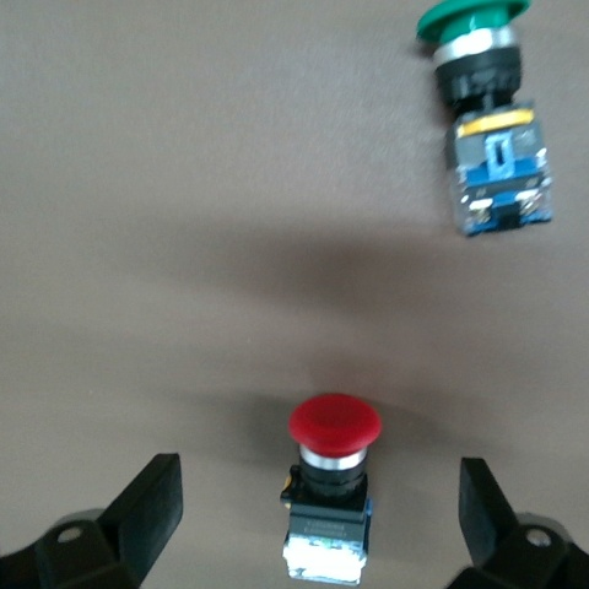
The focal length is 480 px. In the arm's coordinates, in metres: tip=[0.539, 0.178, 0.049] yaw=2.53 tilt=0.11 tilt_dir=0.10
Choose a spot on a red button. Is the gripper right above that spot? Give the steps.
Red button: at (335, 423)
Where the gripper would land: (335, 431)
Gap right in the image ≈ 0.000 m
Gap up in the image ≈ 0.000 m
Image right, in the arm's axes = (cos(yaw), sin(yaw)) = (cos(2.53), sin(2.53)) = (-0.819, 0.574)
Image up, in the arm's axes = (-sin(yaw), cos(yaw)) = (-0.574, -0.819)
Move = gap right × image right + gap up × image up = 0.000 × (-0.819, 0.574) + 0.000 × (-0.574, -0.819) = (0.000, 0.000) m
Target = tip + move = (0.539, 0.178) + (0.000, 0.000) = (0.539, 0.178) m
Distance to move = √(0.000² + 0.000²) = 0.000 m
Lined up (within 0.02 m)? 0.000 < 0.02, so yes
